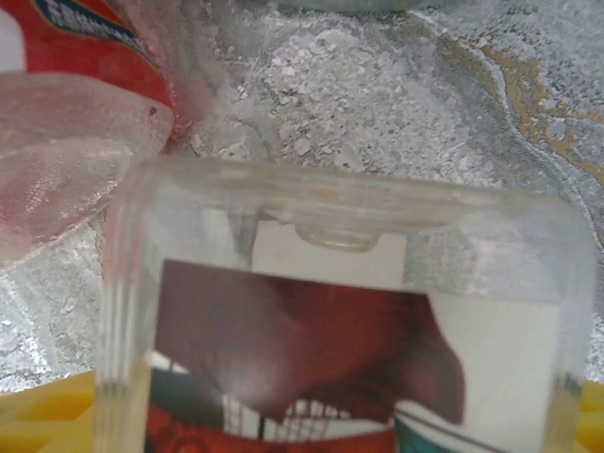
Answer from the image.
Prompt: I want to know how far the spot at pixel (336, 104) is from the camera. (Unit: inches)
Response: About 3.6 in.

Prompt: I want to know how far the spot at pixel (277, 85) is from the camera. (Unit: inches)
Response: About 3.6 in.

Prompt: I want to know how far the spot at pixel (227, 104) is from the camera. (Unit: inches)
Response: About 3.6 in.

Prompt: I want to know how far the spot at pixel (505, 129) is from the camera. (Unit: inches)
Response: About 3.7 in.

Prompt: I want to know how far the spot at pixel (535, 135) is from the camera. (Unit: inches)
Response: About 3.7 in.

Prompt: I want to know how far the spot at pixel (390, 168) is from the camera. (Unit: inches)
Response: About 3.7 in.

